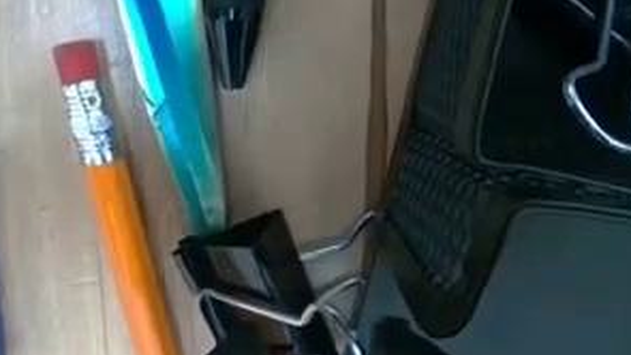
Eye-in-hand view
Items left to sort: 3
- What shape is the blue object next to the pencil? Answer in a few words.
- Long and narrow
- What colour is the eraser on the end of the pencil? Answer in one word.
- Red
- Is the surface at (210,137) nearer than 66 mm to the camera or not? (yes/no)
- no
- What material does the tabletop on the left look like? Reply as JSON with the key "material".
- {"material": "wood"}
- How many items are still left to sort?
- There are 3 items left to sort.
